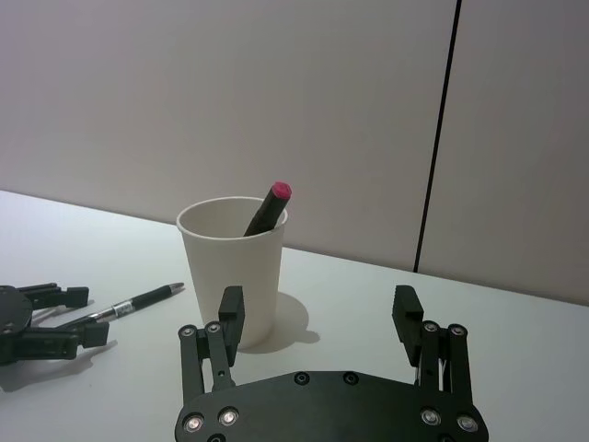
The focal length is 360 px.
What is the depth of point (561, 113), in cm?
32.5
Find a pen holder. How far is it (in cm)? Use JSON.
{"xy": [225, 258], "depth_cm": 26.3}
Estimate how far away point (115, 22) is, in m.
0.451
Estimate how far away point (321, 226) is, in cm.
45.9
